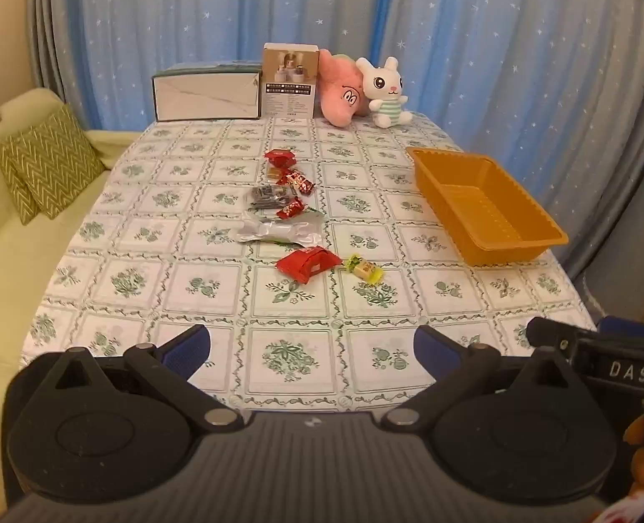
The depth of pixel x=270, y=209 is 46 centimeters.
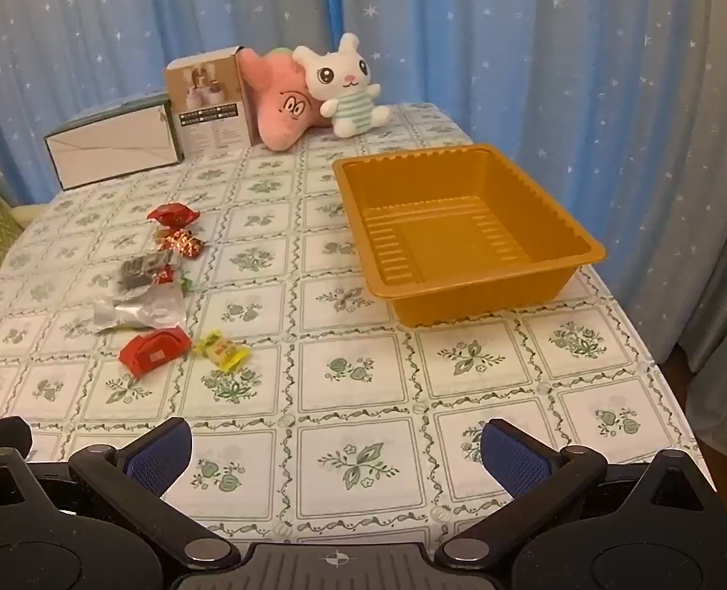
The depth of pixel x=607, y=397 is 32 centimeters.
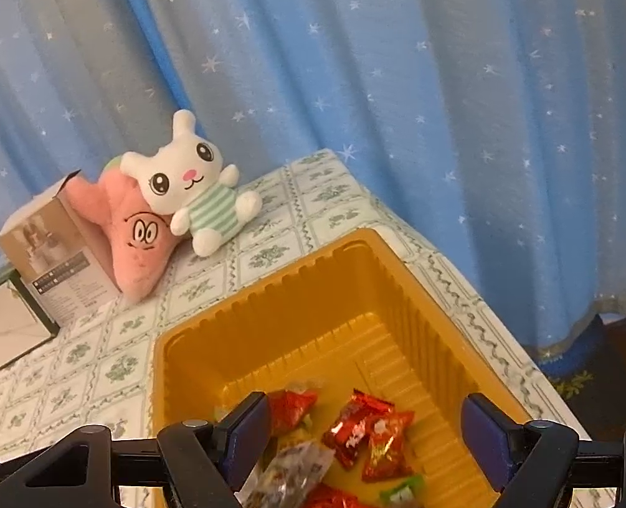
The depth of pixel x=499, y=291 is 102 centimeters.
